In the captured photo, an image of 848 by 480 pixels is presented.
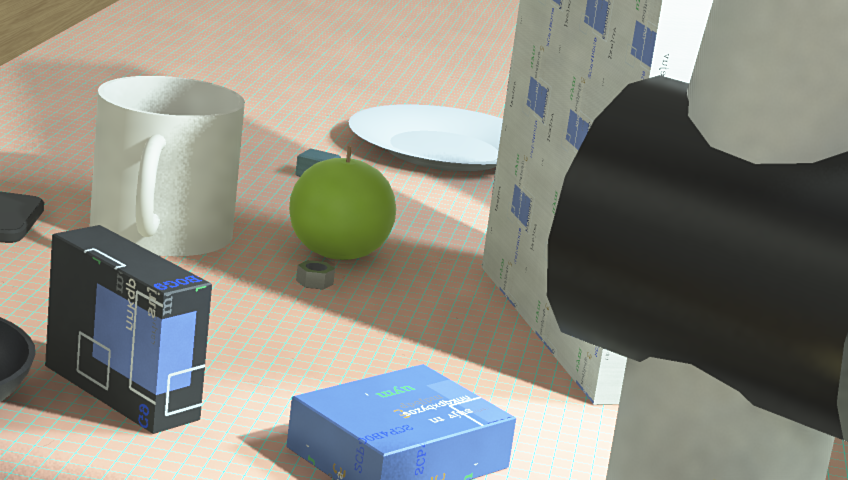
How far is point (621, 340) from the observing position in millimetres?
609

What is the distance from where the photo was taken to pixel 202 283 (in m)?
0.810

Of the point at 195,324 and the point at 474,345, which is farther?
the point at 474,345

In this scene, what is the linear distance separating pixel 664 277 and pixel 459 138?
0.764 m

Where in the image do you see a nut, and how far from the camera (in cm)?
(315, 274), 101.3 cm

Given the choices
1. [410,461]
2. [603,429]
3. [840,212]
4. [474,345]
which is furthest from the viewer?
[474,345]

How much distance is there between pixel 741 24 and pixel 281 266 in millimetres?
510

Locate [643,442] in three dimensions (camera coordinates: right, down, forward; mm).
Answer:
(78, 72, 614)

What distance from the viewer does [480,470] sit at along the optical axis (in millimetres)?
815

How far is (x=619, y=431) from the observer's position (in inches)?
24.82

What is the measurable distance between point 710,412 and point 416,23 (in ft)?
3.793

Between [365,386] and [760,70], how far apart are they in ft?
1.046

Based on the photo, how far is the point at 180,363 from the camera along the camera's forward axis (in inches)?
32.06

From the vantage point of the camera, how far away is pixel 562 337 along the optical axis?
0.952m

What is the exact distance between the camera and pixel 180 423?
0.827 m

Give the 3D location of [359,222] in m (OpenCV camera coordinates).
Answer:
(-0.038, -0.010, 1.035)

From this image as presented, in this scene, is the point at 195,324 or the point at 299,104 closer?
the point at 195,324

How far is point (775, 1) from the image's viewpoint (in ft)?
1.874
